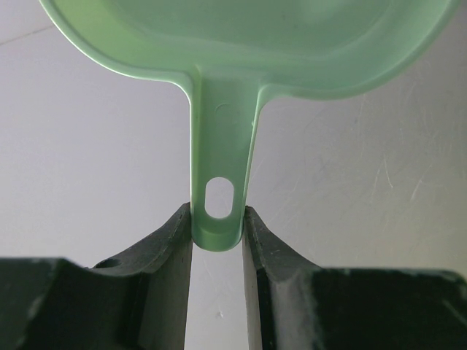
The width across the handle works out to 2.5cm.
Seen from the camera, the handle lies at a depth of 11.0cm.
